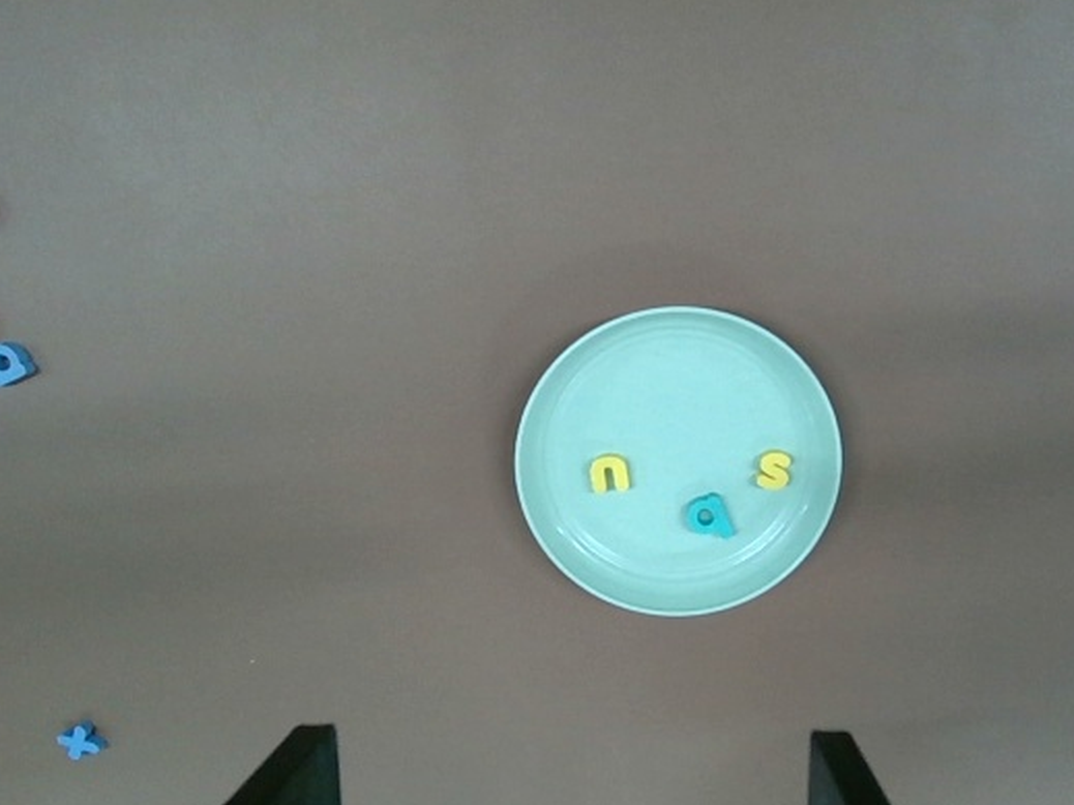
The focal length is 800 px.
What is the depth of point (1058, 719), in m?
0.566
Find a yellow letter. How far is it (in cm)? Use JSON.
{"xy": [774, 464], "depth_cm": 50.2}
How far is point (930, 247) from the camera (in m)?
0.470
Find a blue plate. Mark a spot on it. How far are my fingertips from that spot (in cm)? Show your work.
Where the fingertips would meet: pixel (581, 748), depth ≈ 16.4 cm
Blue plate: pixel (663, 499), depth ≈ 51.7 cm
Ahead = object depth − fingertip depth = 51.7 − 16.4 = 35.3 cm
Right of the fingertips ≈ 3.0 cm
Down from the fingertips ≈ -3.2 cm
Straight-line distance = √(ahead² + right² + down²) = √(35.3² + 3.0² + (-3.2)²) = 35.6 cm
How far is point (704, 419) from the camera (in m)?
0.501
